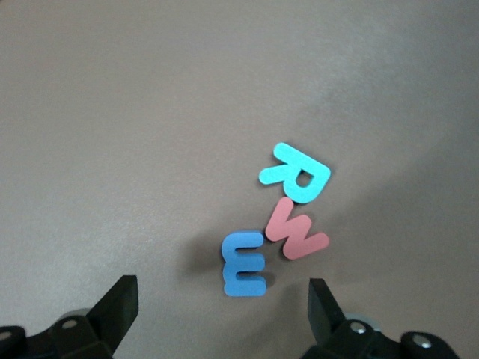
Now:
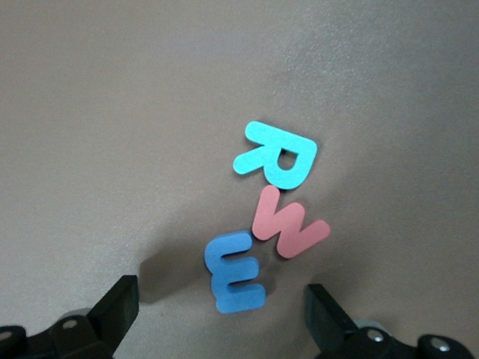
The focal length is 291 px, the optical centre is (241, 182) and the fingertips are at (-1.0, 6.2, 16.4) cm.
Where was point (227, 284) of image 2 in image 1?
[236, 272]
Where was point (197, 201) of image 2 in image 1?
[222, 200]
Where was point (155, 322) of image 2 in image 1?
[167, 295]
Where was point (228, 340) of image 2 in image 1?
[227, 319]
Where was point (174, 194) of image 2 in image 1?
[203, 191]
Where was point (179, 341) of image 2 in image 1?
[185, 313]
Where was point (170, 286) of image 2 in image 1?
[186, 266]
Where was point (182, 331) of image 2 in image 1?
[189, 305]
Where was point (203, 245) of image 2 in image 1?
[221, 237]
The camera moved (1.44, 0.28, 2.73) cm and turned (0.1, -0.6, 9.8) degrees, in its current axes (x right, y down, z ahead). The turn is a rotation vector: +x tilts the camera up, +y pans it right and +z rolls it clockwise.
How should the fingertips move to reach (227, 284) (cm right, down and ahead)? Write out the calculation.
Match in image 1: (236, 272)
Lens distortion: small
Without the rotation = (236, 272) rotated by (-0.1, 0.6, -9.8) degrees = (254, 272)
Parallax in x = 254 - 227 = 27 px
Pixels from centre = 254 - 241 = 13 px
Depth = (focal length · move right - pixels from centre · move ahead) / parallax = (291 · 1.44 - 13 · 2.73) / 27 = (419.04 - 35.49) / 27 = 383.55 / 27 = 14.2 cm
Right of the camera = (x - centre x) · depth / focal length = (227 - 241) · 14.2 / 291 = -0.7 cm
Down from the camera = (y - centre y) · depth / focal length = (284 - 182) · 14.2 / 291 = 5.0 cm
Offset = (right, down, depth) - fingertips = (-0.7, 5.0, 14.2) - (-1.0, 6.2, 16.4) = (0.3, -1.2, -2.2) cm
Is that point where the fingertips would close? maybe
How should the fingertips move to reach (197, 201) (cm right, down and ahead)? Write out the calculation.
Match in image 1: (222, 200)
Lens distortion: small
Without the rotation = (222, 200) rotated by (-0.1, 0.6, -9.8) degrees = (228, 203)
Parallax in x = 228 - 197 = 31 px
Pixels from centre = 228 - 241 = -13 px
Depth = (focal length · move right - pixels from centre · move ahead) / parallax = (291 · 1.44 - (-13) · 2.73) / 31 = (419.04 - (-35.49)) / 31 = 454.53 / 31 = 14.7 cm
Right of the camera = (x - centre x) · depth / focal length = (197 - 241) · 14.7 / 291 = -2.2 cm
Down from the camera = (y - centre y) · depth / focal length = (201 - 182) · 14.7 / 291 = 1.0 cm
Offset = (right, down, depth) - fingertips = (-2.2, 1.0, 14.7) - (-1.0, 6.2, 16.4) = (-1.2, -5.2, -1.7) cm
Is that point where the fingertips would close? no
